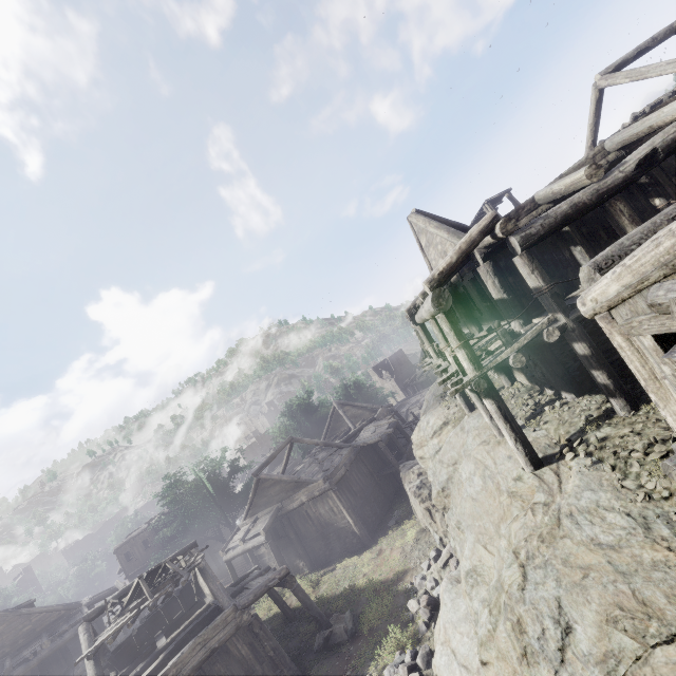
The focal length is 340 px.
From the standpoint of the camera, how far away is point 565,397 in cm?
978

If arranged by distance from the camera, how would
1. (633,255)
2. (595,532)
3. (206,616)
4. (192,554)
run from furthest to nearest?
(192,554), (206,616), (595,532), (633,255)

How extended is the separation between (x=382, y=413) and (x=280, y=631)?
19.4m

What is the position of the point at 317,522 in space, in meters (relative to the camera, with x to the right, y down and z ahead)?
(-1.37, 12.29, 22.53)

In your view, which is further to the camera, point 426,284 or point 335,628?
point 335,628

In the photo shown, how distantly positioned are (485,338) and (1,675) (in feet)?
111

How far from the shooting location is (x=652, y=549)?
473 cm

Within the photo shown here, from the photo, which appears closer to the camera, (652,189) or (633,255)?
(633,255)

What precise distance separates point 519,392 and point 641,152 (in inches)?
324

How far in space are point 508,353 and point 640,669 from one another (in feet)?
18.4

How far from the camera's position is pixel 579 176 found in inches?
320

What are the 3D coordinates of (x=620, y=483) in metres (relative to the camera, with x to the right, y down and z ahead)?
(5.09, 2.62, 6.09)

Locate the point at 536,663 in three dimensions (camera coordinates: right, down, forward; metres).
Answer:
(2.73, 4.49, 4.66)

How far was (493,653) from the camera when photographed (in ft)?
17.5

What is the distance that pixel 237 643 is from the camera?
13.1 meters

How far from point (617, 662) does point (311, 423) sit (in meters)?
43.7

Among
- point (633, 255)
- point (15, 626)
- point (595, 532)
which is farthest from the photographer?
point (15, 626)

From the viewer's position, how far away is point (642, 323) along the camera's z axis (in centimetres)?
402

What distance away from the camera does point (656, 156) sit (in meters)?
7.62

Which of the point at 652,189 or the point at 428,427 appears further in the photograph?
the point at 428,427

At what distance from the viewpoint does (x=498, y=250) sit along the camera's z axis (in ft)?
33.9

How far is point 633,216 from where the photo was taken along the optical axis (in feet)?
25.2

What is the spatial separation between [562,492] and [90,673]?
17.8m
